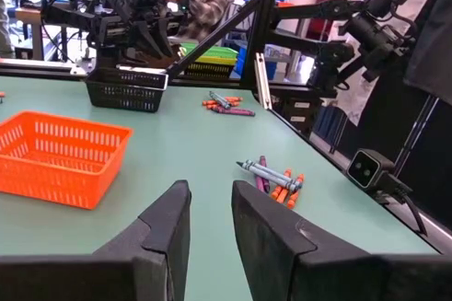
Is the orange basket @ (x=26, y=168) located on the left relative to the gripper in this image?
Answer:
Yes
What is the remaining forward travel for the fingers to reach the orange basket? Reply in plain English.
Answer:
Along the gripper's pointing direction, the orange basket lies ahead of the fingertips by 17.1 cm.
